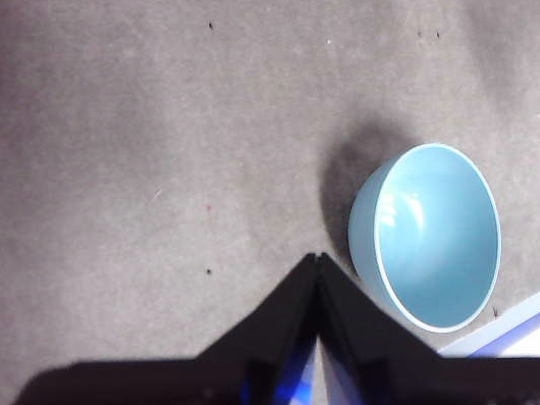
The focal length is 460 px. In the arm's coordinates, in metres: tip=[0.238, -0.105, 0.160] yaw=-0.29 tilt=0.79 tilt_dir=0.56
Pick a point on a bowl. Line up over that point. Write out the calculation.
Bowl: pixel (426, 237)
Where the gripper would land: (161, 280)
Gap right in the image ≈ 0.195 m
Gap up in the image ≈ 0.029 m
Image right, in the arm's axes = (cos(yaw), sin(yaw)) = (cos(-0.29), sin(-0.29)) = (0.958, -0.286)
Image up, in the arm's axes = (-sin(yaw), cos(yaw)) = (0.286, 0.958)
Move = gap right × image right + gap up × image up = 0.195 × (0.958, -0.286) + 0.029 × (0.286, 0.958) = (0.195, -0.028) m
Goal = tip + move = (0.238, -0.105) + (0.195, -0.028) = (0.433, -0.133) m
Distance to move = √(0.195² + (-0.028)²) = 0.197 m
Already lined up (within 0.02 m)? 0.197 ≥ 0.02, so no
